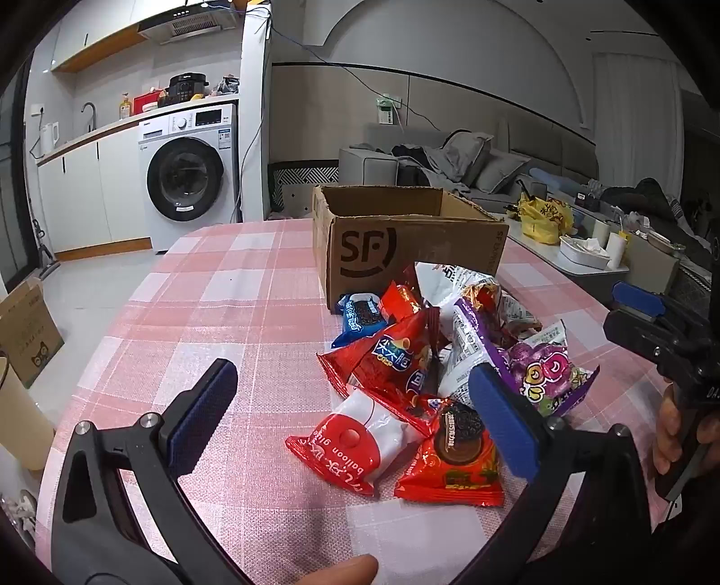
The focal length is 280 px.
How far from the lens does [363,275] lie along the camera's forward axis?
349 millimetres

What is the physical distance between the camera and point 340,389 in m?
0.24

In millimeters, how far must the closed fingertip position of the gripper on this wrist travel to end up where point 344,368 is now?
119

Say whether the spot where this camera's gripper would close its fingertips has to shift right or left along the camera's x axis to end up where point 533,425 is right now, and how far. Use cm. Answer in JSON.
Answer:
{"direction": "right", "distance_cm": 5.4}

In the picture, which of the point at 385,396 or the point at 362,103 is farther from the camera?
the point at 362,103

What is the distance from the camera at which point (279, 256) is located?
0.51m

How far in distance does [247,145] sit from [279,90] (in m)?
1.03

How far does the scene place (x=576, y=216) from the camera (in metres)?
1.37

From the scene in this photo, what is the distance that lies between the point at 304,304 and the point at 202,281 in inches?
7.53

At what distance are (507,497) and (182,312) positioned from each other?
0.43 meters

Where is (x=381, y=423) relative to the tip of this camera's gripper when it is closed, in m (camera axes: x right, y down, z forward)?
(0.022, 0.068, 0.057)

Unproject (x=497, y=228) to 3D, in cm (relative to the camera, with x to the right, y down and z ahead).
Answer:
(21.2, -8.1, 35.7)

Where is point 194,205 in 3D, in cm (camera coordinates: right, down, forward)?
(-115.0, -57.8, 173.9)

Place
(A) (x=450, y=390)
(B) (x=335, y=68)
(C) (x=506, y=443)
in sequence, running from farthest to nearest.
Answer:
1. (B) (x=335, y=68)
2. (A) (x=450, y=390)
3. (C) (x=506, y=443)

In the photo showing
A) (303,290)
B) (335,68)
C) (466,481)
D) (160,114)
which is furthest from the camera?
(335,68)

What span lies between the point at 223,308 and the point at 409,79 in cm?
321.2

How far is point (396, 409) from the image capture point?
0.20 metres

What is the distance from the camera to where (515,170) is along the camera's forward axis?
234.6 cm

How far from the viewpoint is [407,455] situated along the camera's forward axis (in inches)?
7.67

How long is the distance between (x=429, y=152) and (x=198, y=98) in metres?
2.16

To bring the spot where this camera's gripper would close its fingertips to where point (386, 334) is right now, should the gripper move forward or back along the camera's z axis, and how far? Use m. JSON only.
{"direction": "forward", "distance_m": 0.102}

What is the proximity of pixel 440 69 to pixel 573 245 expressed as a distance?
2714 mm

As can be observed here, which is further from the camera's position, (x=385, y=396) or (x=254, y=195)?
(x=254, y=195)

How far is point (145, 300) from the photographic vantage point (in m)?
0.35

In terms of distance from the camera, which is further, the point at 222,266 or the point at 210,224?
the point at 210,224

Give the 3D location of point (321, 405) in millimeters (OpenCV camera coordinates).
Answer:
(-28, 113, 240)

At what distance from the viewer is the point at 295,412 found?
0.23 metres
